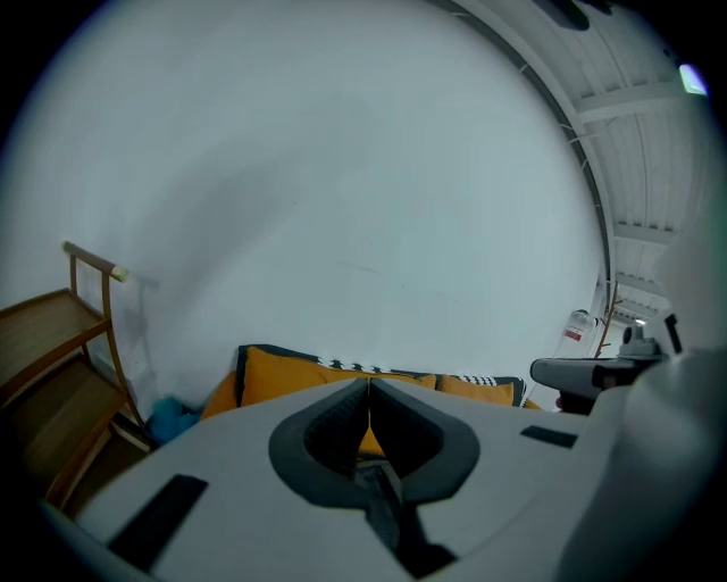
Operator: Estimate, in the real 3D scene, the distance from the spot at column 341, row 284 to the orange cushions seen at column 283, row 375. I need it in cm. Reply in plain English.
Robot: Roughly 26.1 centimetres.
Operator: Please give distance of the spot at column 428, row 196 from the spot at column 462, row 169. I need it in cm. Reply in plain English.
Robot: My estimate is 19.7 centimetres.
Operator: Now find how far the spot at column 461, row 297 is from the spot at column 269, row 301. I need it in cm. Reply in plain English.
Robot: Roughly 62.1 centimetres in a straight line.
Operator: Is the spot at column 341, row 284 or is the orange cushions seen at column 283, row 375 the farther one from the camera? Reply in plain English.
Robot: The spot at column 341, row 284 is further away.
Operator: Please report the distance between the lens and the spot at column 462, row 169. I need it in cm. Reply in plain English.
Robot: 47.7 centimetres.
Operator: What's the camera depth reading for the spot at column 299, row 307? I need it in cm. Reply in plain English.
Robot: 43.5 centimetres, roughly.
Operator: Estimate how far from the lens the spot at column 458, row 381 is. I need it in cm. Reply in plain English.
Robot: About 53.9 centimetres.
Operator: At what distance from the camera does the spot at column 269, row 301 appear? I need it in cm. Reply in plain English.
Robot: I'd estimate 41.0 centimetres.
